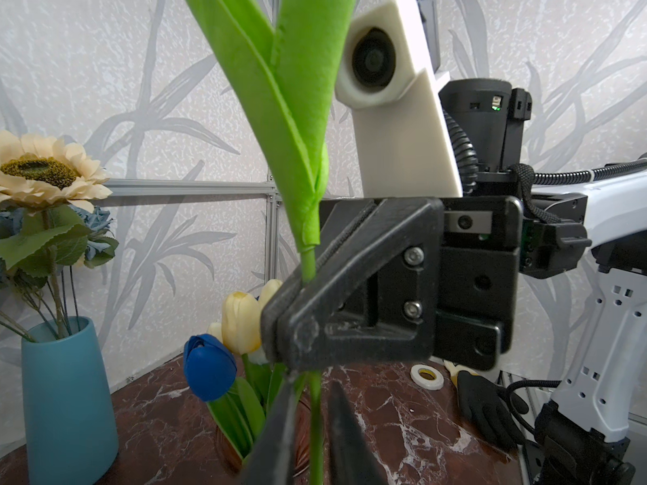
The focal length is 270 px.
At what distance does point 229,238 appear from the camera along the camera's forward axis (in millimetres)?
816

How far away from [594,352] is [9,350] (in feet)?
2.81

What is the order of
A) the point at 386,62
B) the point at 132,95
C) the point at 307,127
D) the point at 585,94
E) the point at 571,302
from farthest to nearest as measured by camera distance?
the point at 571,302, the point at 585,94, the point at 132,95, the point at 386,62, the point at 307,127

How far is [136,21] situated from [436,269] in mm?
700

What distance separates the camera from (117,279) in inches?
21.71

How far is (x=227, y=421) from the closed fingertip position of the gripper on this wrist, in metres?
0.16

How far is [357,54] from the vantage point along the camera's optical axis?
11.5 cm

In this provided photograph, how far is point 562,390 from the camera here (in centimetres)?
38.7

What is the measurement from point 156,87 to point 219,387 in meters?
0.62

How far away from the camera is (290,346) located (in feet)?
0.25

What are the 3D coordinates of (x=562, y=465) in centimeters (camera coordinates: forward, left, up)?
(39.1, -32.8, -28.8)

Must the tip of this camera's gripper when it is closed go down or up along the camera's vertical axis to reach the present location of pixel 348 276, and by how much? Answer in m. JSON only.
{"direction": "up", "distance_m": 0.040}

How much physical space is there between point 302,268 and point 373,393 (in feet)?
2.00

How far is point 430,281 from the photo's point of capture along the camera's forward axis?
0.381ft

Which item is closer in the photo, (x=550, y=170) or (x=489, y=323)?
(x=489, y=323)

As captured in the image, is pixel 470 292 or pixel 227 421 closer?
pixel 470 292

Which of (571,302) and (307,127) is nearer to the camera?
(307,127)

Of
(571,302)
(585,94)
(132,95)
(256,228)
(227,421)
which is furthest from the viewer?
(256,228)

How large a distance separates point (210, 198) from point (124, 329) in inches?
13.95

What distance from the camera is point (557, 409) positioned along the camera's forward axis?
39.4 centimetres

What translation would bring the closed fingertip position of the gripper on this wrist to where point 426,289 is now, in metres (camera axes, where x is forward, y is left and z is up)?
(0.022, -0.048, 0.032)

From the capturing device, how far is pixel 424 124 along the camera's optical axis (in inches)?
4.77

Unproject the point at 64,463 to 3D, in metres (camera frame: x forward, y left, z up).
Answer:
(0.341, 0.341, -0.272)

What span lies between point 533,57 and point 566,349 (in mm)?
615

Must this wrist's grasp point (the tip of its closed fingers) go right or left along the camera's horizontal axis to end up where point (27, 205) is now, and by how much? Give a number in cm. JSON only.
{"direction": "left", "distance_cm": 22.9}

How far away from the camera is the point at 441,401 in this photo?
60.1 centimetres

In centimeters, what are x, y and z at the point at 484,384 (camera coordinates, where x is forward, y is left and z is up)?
(62.2, -35.7, -29.5)
